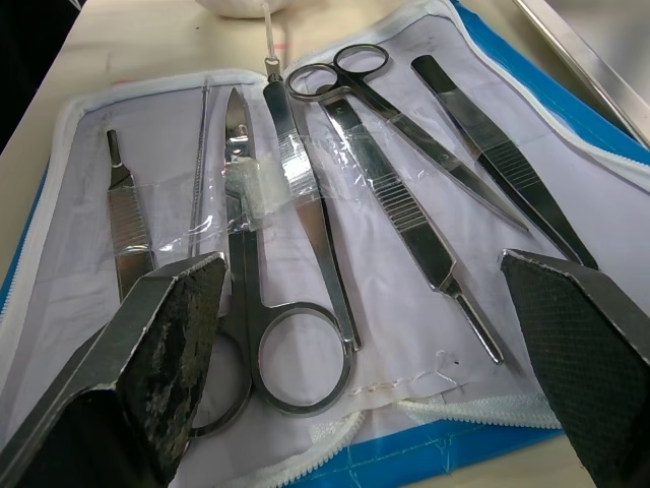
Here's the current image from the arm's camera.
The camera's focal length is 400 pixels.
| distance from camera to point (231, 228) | 118 mm |
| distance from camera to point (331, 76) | 158 mm |
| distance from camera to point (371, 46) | 166 mm |
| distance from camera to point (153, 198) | 127 mm |
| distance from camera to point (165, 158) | 140 mm |
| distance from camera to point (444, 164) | 121 mm |
